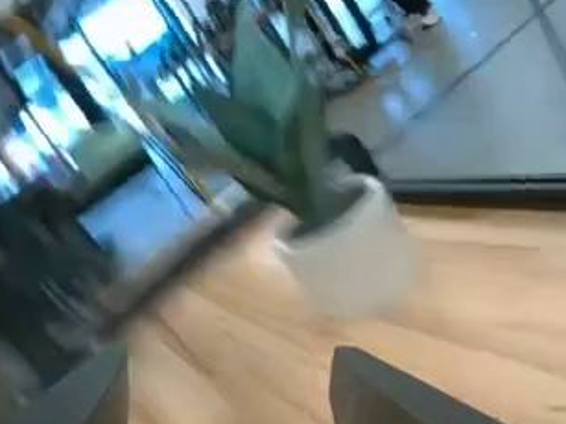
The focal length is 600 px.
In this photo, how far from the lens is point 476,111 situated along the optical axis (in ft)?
10.435

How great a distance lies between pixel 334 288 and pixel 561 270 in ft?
0.493

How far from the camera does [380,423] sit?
0.087 metres

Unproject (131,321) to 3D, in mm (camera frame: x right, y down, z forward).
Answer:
(-193, 140, 738)

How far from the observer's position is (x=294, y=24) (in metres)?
0.413

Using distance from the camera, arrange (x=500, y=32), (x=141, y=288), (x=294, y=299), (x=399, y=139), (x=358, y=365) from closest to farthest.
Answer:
(x=358, y=365) < (x=294, y=299) < (x=141, y=288) < (x=399, y=139) < (x=500, y=32)

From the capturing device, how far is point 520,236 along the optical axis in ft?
1.500

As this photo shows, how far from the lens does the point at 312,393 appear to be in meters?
0.426

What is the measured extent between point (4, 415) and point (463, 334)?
0.555m

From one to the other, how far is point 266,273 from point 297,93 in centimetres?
27.0

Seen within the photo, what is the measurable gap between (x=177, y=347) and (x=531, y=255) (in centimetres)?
34.2

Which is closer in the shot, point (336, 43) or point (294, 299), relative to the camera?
point (294, 299)

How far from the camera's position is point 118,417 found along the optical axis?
0.285 ft

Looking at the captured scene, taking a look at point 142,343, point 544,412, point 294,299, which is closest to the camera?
point 544,412

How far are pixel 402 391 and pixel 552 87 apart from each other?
3.127 m

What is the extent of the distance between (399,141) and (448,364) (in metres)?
3.092

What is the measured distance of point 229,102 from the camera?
0.424 m

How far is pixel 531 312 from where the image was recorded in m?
0.386

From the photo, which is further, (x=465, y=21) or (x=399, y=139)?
(x=465, y=21)

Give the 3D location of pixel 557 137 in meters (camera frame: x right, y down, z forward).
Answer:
(1.040, -0.279, 2.543)

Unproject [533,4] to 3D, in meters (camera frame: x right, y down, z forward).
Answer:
(1.450, -1.213, 3.940)

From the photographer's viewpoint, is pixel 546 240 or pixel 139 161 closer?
pixel 546 240

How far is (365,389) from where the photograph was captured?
0.091 meters
